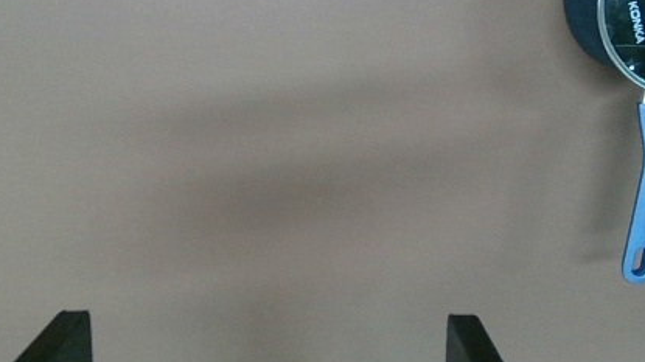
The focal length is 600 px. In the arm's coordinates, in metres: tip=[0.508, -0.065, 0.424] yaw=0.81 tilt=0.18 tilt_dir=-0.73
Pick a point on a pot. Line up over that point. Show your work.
Pot: pixel (631, 16)
Going straight down, the gripper lands at: (295, 45)
Gap right in the image: about 0.279 m
Gap up in the image: about 0.033 m
Image right, in the arm's axes = (cos(yaw), sin(yaw)) = (cos(0.81), sin(0.81)) = (0.689, 0.724)
Image up, in the arm's axes = (-sin(yaw), cos(yaw)) = (-0.724, 0.689)
Move = gap right * image right + gap up * image up = 0.279 * (0.689, 0.724) + 0.033 * (-0.724, 0.689) = (0.168, 0.225) m
Target = tip + move = (0.508, -0.065) + (0.168, 0.225) = (0.676, 0.160) m
Length of the move = sqrt(0.168^2 + 0.225^2) = 0.281 m
Already lined up (within 0.02 m)? 0.281 >= 0.02, so no
